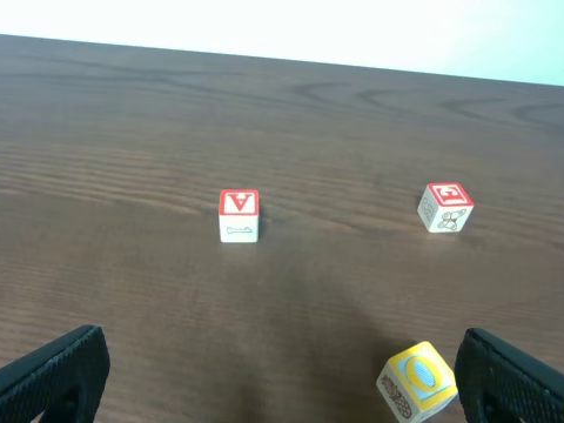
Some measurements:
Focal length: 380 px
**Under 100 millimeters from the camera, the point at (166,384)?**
No.

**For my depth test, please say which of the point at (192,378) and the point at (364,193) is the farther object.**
The point at (364,193).

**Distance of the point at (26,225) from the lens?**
Approximately 306 millimeters.

